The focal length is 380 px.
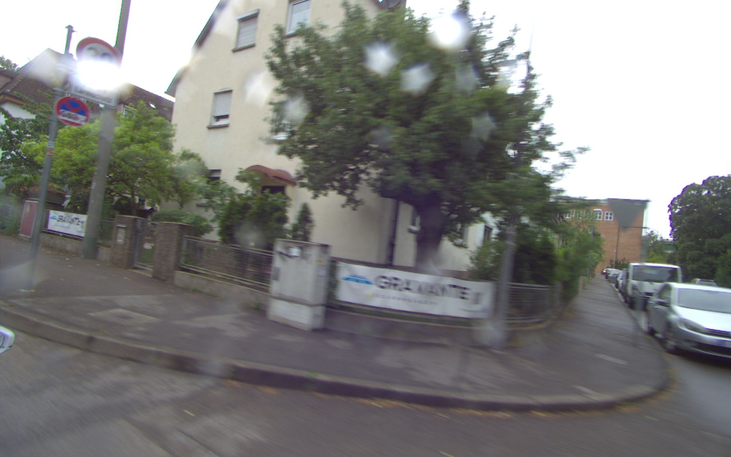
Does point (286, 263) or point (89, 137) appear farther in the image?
point (89, 137)

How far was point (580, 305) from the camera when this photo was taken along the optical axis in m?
14.5

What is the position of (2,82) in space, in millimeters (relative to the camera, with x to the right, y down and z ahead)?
(-27239, -11206, 28099)

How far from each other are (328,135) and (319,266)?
1834 mm

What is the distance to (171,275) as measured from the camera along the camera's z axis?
753 centimetres

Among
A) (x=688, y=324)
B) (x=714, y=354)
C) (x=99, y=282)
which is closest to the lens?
(x=99, y=282)

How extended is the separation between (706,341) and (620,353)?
204 cm

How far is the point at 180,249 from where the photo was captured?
7.61 meters

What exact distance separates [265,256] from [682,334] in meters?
8.47

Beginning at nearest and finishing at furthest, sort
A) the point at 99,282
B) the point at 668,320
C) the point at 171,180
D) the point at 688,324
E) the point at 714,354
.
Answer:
the point at 99,282, the point at 714,354, the point at 688,324, the point at 668,320, the point at 171,180

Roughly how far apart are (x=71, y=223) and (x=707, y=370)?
15.0 m

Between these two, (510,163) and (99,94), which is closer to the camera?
(99,94)

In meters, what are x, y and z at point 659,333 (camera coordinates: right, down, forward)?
(7.40, 2.30, 9.51)

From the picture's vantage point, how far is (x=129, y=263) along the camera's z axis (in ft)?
28.1

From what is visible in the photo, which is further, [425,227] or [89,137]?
[89,137]

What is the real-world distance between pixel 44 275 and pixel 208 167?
758 centimetres

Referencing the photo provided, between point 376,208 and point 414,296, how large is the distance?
435 centimetres

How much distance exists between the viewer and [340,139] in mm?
5385

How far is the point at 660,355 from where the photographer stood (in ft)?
23.7

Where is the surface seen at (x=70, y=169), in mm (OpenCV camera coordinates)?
(-7607, -1718, 9639)

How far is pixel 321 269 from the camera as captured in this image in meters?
5.43

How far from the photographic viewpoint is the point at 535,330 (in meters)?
6.48

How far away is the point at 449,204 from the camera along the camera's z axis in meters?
6.26
